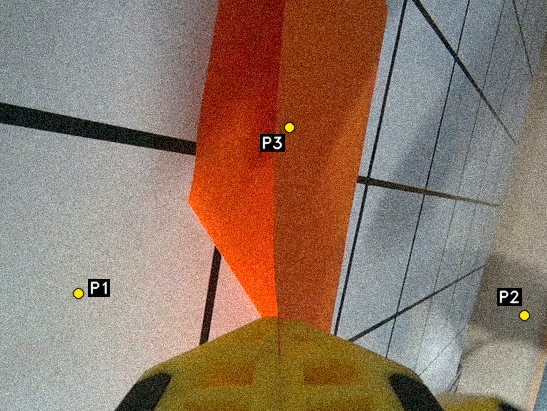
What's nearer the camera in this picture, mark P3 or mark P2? Mark P3
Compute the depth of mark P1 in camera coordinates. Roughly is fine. 9 cm
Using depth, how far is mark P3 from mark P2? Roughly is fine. 66 cm
